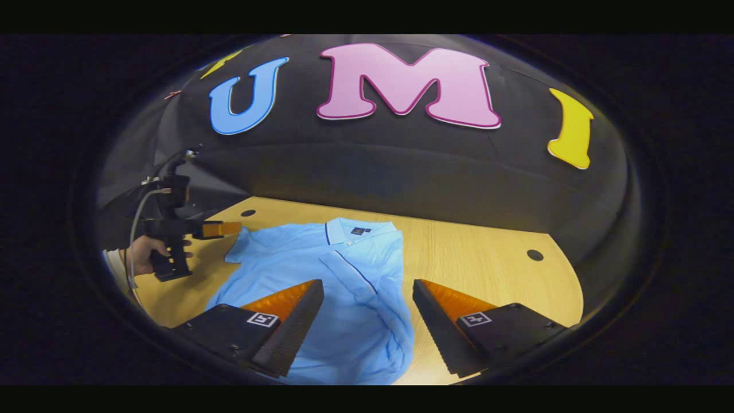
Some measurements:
In the depth comparison of the light wooden table located at (487, 264) and the spot at pixel (252, 302), the closer one is the spot at pixel (252, 302).
From the lens, the black cloth wall located at (401, 166) is about 14.9 in away.
The spot at pixel (282, 272) has a depth from the camera of 11.9 in.
Along the camera's viewing axis, the spot at pixel (409, 280) is 12.0 in out.
A string stretched from the black cloth wall located at (401, 166) to the light wooden table located at (487, 264) would measure 13.3 in.
The spot at pixel (446, 199) is at a depth of 16.4 in.
With the spot at pixel (332, 98) set to zero depth, the spot at pixel (477, 254) sits at 3.9 in.
